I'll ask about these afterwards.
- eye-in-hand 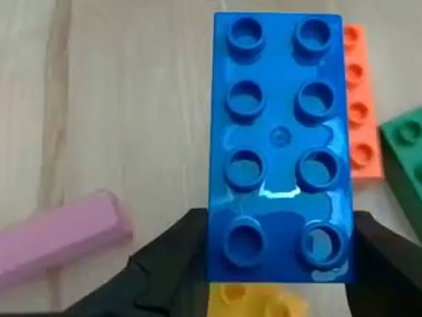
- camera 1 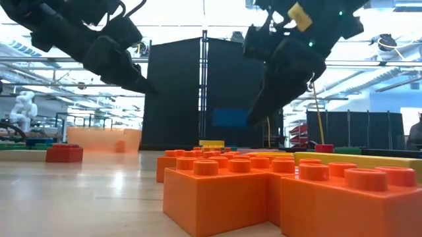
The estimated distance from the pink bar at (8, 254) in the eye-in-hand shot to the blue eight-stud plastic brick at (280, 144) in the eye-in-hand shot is 10.1 centimetres.
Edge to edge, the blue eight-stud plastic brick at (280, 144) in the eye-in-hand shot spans 3.1 centimetres.
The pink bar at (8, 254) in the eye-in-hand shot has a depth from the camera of 14.2 centimetres.
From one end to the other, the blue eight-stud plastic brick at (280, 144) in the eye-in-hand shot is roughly 6.4 centimetres.
